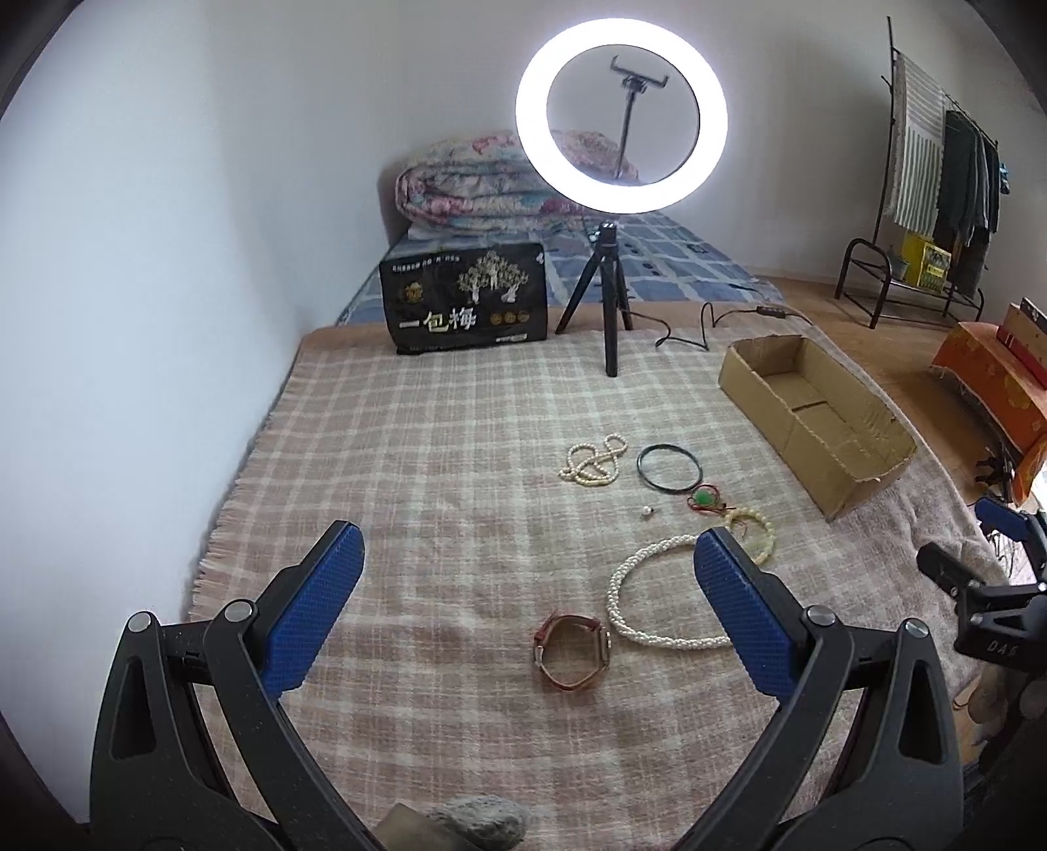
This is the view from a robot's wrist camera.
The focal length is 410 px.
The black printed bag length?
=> around 23.6 cm
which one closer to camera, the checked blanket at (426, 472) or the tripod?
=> The checked blanket is closer to the camera.
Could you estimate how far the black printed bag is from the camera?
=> Depth: 55.9 cm.
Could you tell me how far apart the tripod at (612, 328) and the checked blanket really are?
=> Roughly 30.7 cm in a straight line.
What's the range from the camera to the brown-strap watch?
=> About 26.5 cm.
